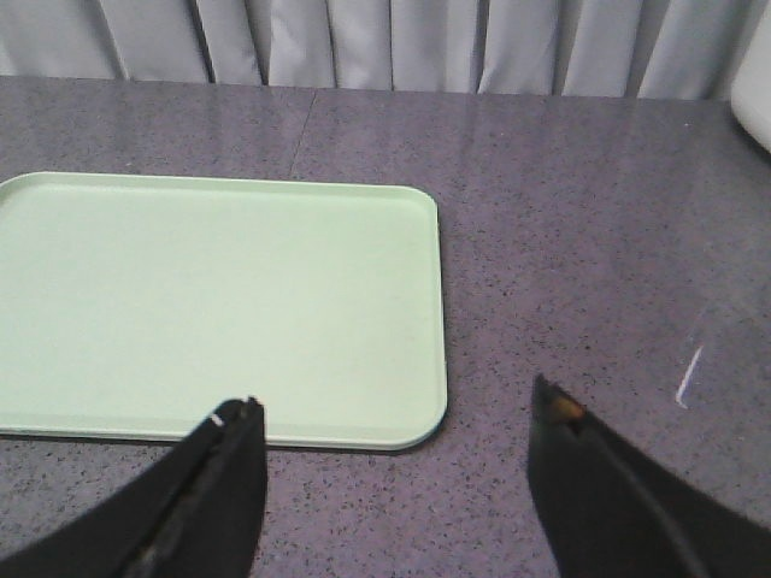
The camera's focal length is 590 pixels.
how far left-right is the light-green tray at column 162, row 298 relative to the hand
16.0cm to the left.
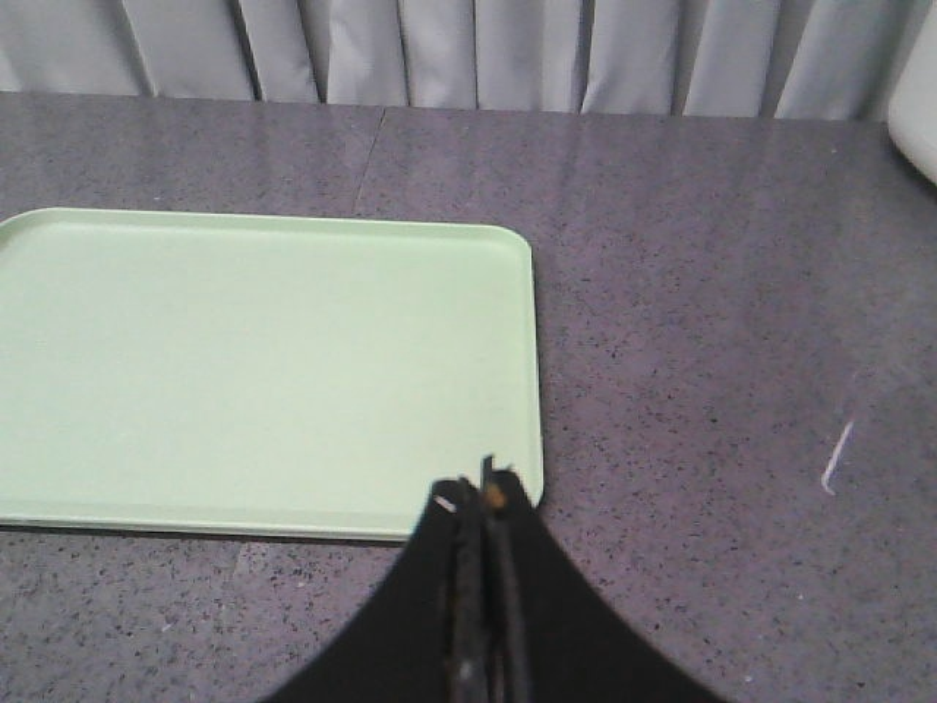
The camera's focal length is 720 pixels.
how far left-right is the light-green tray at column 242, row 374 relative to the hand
13.2cm to the left.
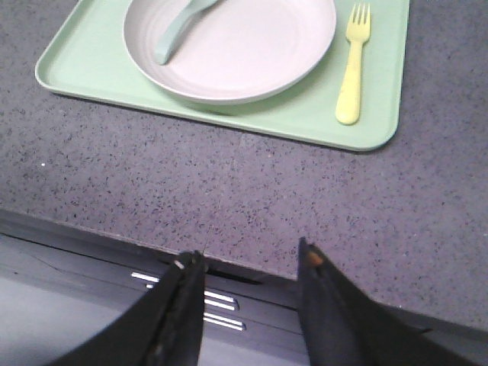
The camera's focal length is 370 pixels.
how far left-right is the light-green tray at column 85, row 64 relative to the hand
17.8cm to the left.
